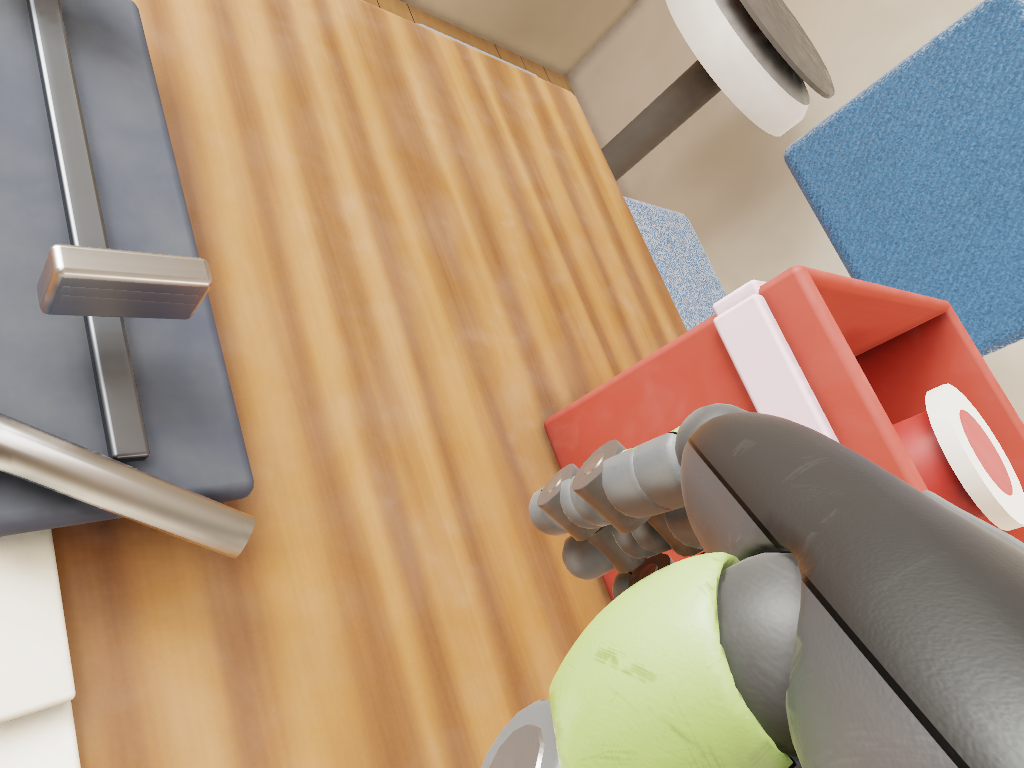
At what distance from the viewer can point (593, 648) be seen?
3.61 inches

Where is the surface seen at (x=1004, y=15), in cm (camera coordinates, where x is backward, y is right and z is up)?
(-107.6, 78.0, 58.4)

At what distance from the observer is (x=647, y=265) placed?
73.0cm

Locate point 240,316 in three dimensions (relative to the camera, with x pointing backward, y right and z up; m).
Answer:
(-0.372, -0.149, 0.037)

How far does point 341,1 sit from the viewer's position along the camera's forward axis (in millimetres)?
579

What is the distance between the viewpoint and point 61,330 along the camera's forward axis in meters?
0.277

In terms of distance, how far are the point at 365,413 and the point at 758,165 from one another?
211.4cm

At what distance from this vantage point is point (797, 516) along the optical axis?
0.089m

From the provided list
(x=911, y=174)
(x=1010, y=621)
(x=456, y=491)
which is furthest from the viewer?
(x=911, y=174)

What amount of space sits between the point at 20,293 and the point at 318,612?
187 mm

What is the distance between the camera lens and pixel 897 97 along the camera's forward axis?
1.184m

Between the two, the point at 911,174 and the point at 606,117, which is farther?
the point at 606,117

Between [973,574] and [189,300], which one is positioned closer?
[973,574]

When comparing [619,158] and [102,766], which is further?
[619,158]

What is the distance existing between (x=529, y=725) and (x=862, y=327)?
516 mm

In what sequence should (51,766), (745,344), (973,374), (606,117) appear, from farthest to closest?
(606,117) → (973,374) → (745,344) → (51,766)

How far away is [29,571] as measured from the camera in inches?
9.80

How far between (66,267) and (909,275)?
50.18 inches

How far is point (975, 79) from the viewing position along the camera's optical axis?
110.5 cm

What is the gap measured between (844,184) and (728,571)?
1.355 metres

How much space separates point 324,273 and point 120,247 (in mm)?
131

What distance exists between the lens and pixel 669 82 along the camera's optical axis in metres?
2.394

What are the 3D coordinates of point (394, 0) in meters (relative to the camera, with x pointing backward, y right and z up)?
(-2.106, -0.364, 1.189)
